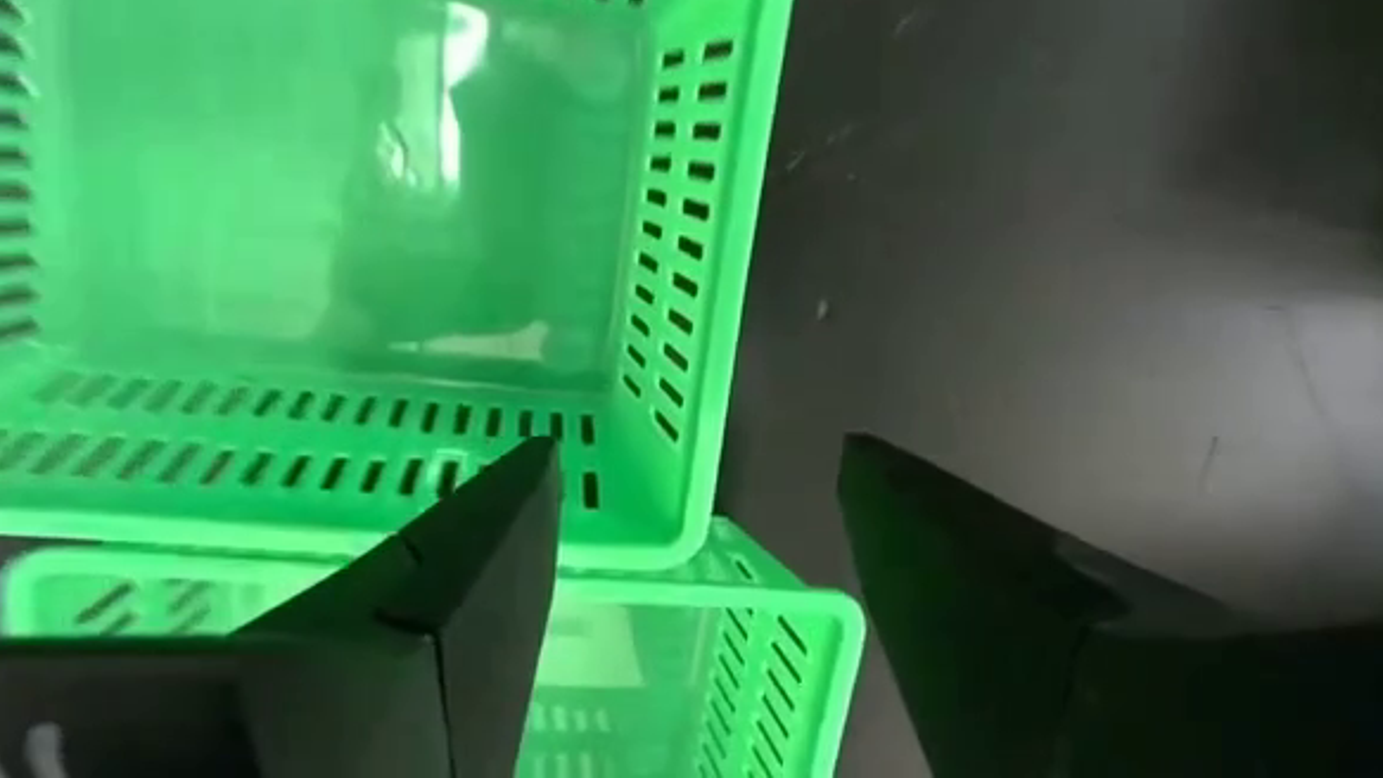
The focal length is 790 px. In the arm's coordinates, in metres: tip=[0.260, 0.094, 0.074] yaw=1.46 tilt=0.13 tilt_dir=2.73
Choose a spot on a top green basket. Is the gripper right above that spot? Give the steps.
Top green basket: pixel (328, 171)
Going straight down, the gripper lands at: (704, 424)
Offset right in the picture: about -0.078 m
Offset up in the picture: about 0.042 m
Picture right, in the arm's axes = (cos(yaw), sin(yaw)) = (cos(1.46), sin(1.46)) = (0.111, 0.994)
Picture up, in the arm's axes = (-sin(yaw), cos(yaw)) = (-0.994, 0.111)
Move = offset right * picture right + offset up * picture up = -0.078 * (0.111, 0.994) + 0.042 * (-0.994, 0.111) = (-0.050, -0.073) m
Target = tip + move = (0.260, 0.094) + (-0.050, -0.073) = (0.210, 0.021) m
Distance to move = sqrt((-0.050)^2 + (-0.073)^2) = 0.088 m
Lined up (within 0.02 m)? 0.088 >= 0.02, so no
